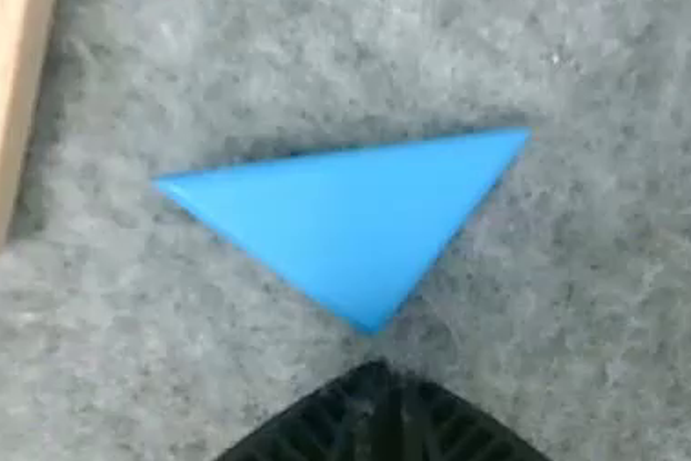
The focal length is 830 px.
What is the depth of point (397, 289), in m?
0.109
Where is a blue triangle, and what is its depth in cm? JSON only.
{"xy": [350, 225], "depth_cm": 10.6}
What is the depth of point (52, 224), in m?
0.111
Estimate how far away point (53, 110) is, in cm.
10.9
